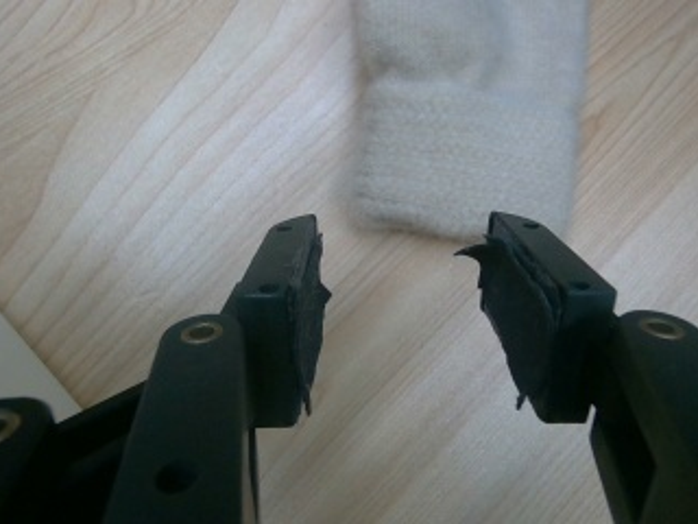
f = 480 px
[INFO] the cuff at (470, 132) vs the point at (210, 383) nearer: the point at (210, 383)
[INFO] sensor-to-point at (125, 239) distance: 16.5 centimetres
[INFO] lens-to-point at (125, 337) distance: 15.9 centimetres
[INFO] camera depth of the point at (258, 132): 17.4 centimetres
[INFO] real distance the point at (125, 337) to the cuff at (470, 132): 14.0 centimetres
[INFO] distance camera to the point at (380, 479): 15.2 centimetres
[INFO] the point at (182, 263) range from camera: 16.4 centimetres
